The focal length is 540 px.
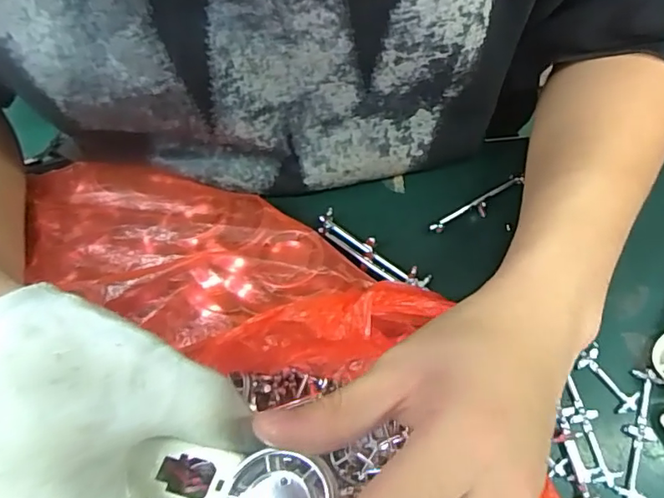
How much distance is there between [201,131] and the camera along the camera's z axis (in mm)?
288

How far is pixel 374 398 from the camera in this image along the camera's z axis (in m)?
0.20

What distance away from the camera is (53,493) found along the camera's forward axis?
0.555 ft

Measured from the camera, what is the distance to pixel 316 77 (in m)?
0.29

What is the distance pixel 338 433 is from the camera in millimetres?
192

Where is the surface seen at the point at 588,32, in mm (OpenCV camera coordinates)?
(145, -122, 281)

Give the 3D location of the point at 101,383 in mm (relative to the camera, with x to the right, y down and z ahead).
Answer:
(-74, 44, 190)

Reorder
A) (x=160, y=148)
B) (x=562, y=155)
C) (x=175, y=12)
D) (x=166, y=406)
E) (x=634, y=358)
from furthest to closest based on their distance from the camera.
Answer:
(x=160, y=148), (x=634, y=358), (x=562, y=155), (x=175, y=12), (x=166, y=406)

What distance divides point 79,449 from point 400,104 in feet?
0.75

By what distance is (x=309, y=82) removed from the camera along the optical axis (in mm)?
292

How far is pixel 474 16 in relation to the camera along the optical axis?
24.9cm

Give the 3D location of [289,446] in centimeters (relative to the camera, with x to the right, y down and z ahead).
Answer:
(-1.3, 6.8, 18.9)

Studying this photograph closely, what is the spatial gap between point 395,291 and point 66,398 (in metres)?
0.15

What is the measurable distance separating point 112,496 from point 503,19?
26.6 centimetres

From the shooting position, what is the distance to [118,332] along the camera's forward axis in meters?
0.20

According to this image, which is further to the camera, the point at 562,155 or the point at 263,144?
the point at 263,144

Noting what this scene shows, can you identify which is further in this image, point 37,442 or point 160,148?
point 160,148

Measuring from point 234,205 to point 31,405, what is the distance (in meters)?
0.16

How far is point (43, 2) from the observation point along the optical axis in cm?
22.4

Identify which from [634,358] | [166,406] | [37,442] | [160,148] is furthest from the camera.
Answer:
[160,148]

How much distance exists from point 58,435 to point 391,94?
0.731 feet

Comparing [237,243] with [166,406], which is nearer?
[166,406]

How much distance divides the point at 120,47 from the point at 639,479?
33.1 cm
